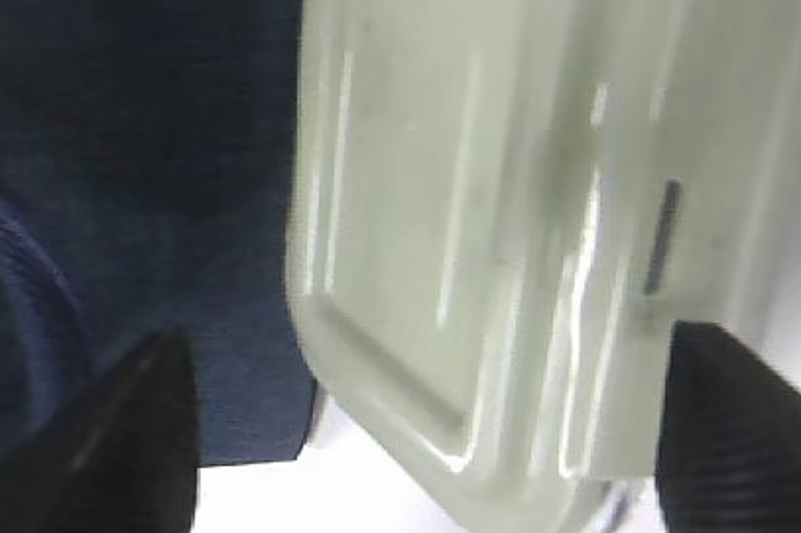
The lunch box at (510, 128) — how much sideways and how much up or down to line up? No need to be exact.

1cm right; 2cm up

How far ahead along the tool axis is the lunch box at (510, 128) from the TCP? No need to be exact.

4cm

